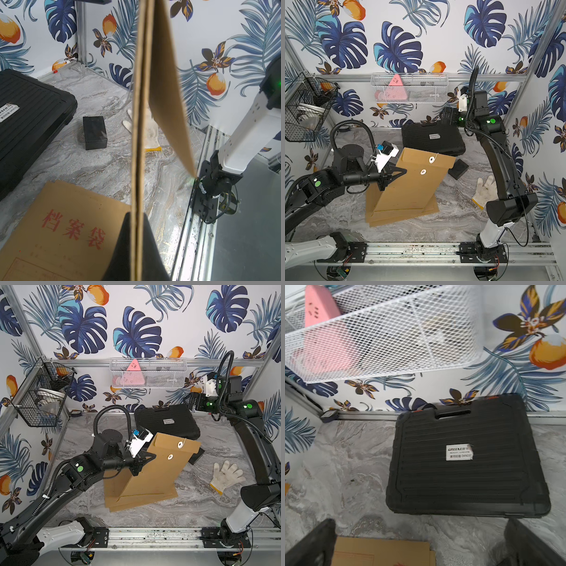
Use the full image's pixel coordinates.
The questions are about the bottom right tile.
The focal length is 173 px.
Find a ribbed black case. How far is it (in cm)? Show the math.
Location: (468, 460)
Endpoints: (390, 460), (539, 455)
Size in the image = √((539 − 390)² + (460 − 455)²) = 149 px
Actual size ≈ 36.9 cm
Distance from the camera = focal length × actual size / size in the image = 173 × 36.9 / 149 = 42.8 cm
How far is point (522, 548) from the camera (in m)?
0.081
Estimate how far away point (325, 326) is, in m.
0.266
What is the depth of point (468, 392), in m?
0.519
